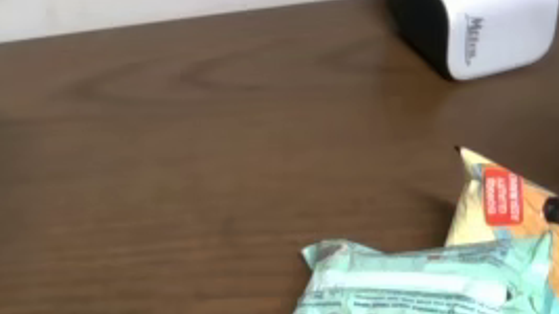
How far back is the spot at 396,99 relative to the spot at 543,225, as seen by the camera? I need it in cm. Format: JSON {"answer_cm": 19}
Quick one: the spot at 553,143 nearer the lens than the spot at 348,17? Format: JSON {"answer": true}
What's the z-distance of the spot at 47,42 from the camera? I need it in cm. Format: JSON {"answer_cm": 58}
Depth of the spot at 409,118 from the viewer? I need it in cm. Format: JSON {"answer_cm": 49}
